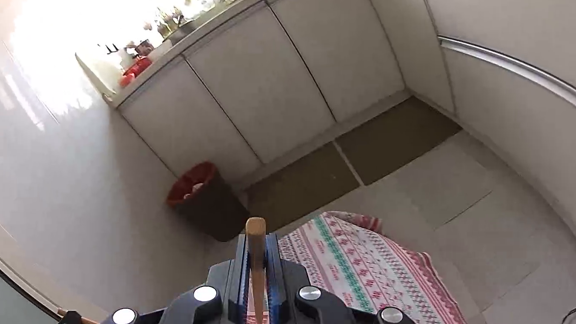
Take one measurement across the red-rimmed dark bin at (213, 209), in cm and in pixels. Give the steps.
Physical size: about 23.4 cm
Opposite edges: (191, 223), (229, 186)
Size in the image = sqrt((229 - 191)^2 + (223 - 186)^2) = 53 px
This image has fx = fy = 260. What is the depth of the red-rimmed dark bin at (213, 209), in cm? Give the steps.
Distance from the camera = focal length * physical size / size in the image = 260 * 23.4 / 53 = 114.8 cm
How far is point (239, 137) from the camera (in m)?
1.182
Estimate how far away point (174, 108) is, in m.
1.083
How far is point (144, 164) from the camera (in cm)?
109.3
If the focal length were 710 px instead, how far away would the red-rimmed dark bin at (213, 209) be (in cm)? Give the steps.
Distance from the camera = focal length * physical size / size in the image = 710 * 23.4 / 53 = 313.5 cm
